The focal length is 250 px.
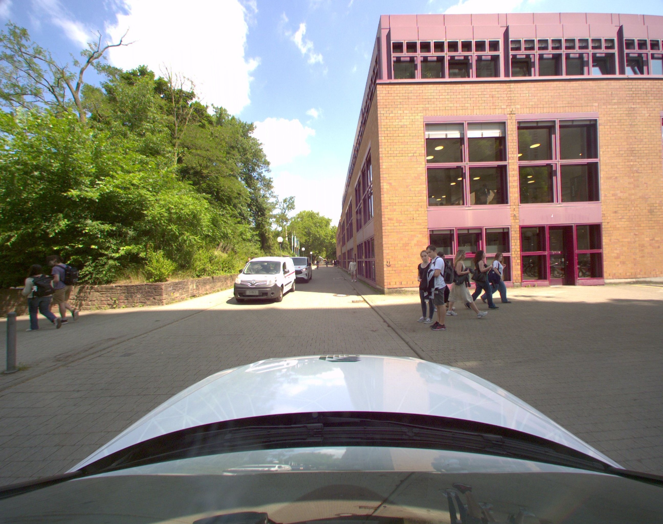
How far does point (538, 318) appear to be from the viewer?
19.0ft

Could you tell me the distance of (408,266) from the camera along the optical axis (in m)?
10.8

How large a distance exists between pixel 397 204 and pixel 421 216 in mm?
1153

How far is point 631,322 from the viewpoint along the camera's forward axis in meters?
5.12

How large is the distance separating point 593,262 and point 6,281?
23.6 metres

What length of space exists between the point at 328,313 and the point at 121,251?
9.16 meters

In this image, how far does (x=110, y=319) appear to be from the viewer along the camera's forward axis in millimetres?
7147

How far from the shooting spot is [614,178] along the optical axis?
437 inches

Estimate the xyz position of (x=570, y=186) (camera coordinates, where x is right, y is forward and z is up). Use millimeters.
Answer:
(12061, 12748, 3762)

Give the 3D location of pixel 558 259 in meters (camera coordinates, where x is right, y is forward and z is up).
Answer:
(11.50, 12.83, 0.05)

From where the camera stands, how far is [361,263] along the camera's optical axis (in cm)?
1806

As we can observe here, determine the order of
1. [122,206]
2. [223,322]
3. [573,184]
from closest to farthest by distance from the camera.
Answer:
[223,322] → [122,206] → [573,184]

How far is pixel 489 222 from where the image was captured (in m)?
10.9

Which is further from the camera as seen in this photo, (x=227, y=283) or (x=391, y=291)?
(x=227, y=283)

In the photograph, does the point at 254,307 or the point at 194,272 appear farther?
the point at 194,272

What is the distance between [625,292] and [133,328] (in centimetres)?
1553

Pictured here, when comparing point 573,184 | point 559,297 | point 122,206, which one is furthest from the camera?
point 573,184

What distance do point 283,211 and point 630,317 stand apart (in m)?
46.6

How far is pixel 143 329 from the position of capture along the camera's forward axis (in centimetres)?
582

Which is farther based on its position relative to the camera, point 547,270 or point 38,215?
point 547,270

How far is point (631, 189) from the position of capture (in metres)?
11.1

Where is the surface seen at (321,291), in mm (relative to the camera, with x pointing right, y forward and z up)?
(-745, 12991, -1615)

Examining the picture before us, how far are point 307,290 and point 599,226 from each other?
14.0 metres
